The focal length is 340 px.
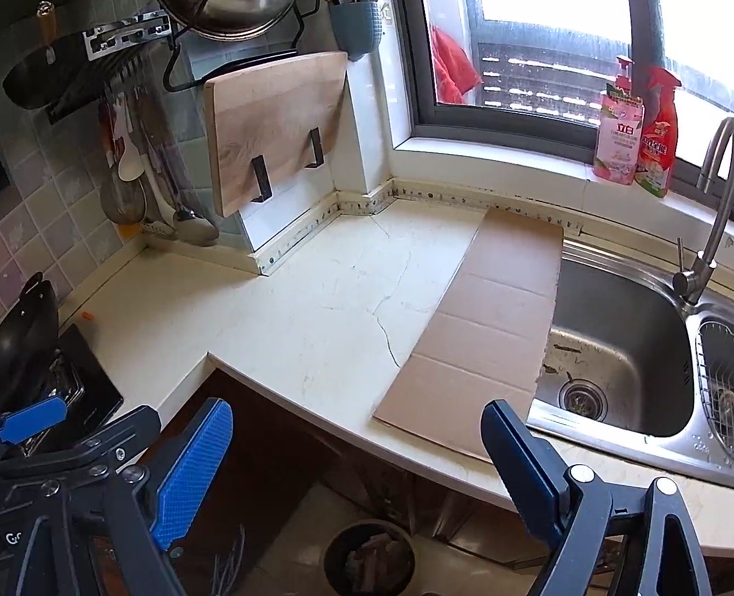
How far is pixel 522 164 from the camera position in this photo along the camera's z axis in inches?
25.26

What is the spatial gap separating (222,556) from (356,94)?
1236 millimetres

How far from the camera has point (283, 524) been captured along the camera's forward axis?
3.147ft

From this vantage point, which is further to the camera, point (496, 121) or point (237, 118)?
point (496, 121)

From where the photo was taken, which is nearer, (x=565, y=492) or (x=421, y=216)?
(x=565, y=492)

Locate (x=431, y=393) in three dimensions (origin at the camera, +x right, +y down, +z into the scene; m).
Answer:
(0.081, 0.118, 0.406)

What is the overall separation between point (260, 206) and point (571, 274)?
25.53 inches

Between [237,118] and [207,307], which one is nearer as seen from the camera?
[237,118]

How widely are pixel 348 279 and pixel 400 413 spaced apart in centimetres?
28.1

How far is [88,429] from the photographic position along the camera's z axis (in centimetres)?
41.0

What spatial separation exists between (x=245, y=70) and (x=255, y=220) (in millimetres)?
297

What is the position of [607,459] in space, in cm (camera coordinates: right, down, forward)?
(29.3, 18.9, 30.2)

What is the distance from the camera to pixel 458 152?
71.0 cm

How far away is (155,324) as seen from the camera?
590 millimetres

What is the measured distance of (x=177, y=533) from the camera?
67 millimetres

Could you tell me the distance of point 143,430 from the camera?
4.99 inches

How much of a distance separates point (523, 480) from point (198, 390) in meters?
0.564

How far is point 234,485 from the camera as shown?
2.323 ft

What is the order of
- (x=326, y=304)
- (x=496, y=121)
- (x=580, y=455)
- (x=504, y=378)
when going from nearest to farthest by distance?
(x=580, y=455), (x=504, y=378), (x=326, y=304), (x=496, y=121)

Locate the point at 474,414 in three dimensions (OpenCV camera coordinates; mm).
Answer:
(129, 137, 377)

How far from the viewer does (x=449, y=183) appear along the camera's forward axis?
75.8 cm

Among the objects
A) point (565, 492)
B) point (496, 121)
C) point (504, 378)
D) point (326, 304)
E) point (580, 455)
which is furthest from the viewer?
point (496, 121)

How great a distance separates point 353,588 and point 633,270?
1.074 metres
